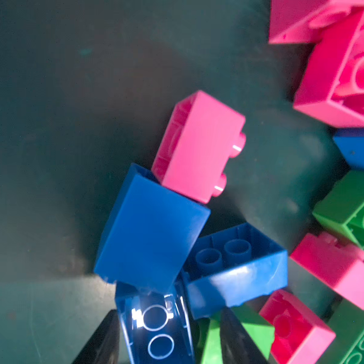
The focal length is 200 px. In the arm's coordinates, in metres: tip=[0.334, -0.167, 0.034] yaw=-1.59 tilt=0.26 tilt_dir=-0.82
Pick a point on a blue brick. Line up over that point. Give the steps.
Blue brick: at (157, 331)
Going straight down, the gripper lands at: (167, 310)
Gap right in the image ≈ -0.005 m
Gap up in the image ≈ -0.009 m
Image right, in the arm's axes = (cos(yaw), sin(yaw)) = (cos(-1.59), sin(-1.59)) = (-0.019, -1.000)
Image up, in the arm's axes = (-sin(yaw), cos(yaw)) = (1.000, -0.019)
Move = gap right × image right + gap up × image up = -0.005 × (-0.019, -1.000) + (-0.009) × (1.000, -0.019) = (-0.009, 0.005) m
New position = tip + move = (0.334, -0.167) + (-0.009, 0.005) = (0.325, -0.162) m
Distance to move = √((-0.009)² + 0.005²) = 0.010 m
Lined up already (within 0.02 m)? 0.010 < 0.02, so yes
